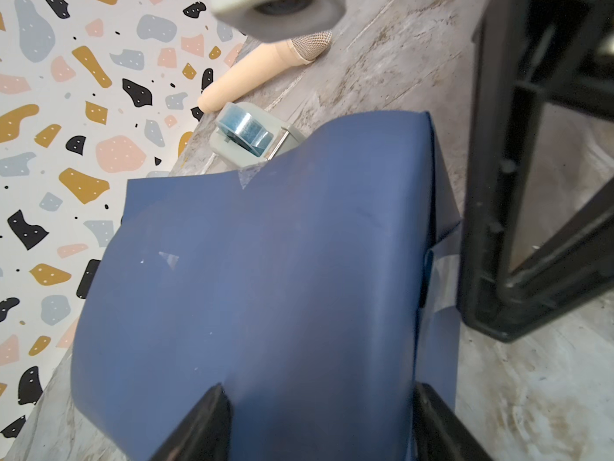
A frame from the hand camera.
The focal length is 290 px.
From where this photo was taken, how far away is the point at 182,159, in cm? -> 46.1
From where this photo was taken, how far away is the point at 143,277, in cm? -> 17.2
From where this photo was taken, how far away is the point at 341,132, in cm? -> 11.0
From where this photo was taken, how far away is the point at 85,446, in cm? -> 27.8
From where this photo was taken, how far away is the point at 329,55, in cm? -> 32.3
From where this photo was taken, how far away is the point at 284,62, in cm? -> 33.9
